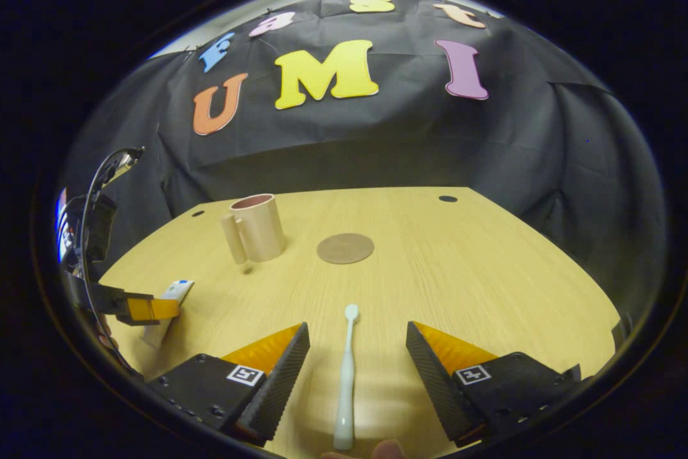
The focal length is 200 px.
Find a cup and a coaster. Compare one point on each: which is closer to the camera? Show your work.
Cup: at (257, 227), depth: about 26.5 cm
Coaster: at (346, 248), depth: about 31.0 cm
Comparison: 26.5 < 31.0
Closer to the camera: cup
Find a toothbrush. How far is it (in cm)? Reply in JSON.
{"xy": [346, 376], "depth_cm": 12.2}
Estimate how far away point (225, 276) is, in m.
0.252
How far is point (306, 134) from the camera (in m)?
0.562
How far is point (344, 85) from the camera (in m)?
0.475
